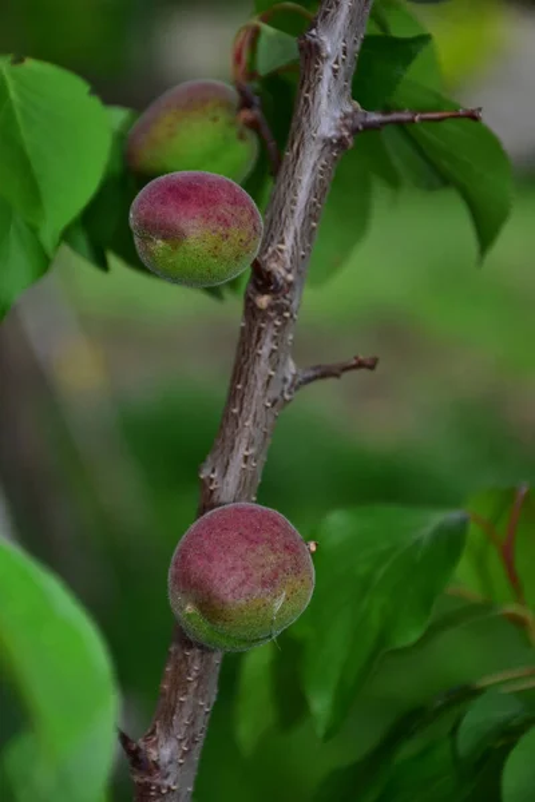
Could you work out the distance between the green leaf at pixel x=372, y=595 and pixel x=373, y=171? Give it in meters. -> 0.13 m
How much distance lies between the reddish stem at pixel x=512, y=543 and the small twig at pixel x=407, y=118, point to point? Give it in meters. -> 0.14 m
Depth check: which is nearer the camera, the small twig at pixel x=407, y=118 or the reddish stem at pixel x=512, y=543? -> the small twig
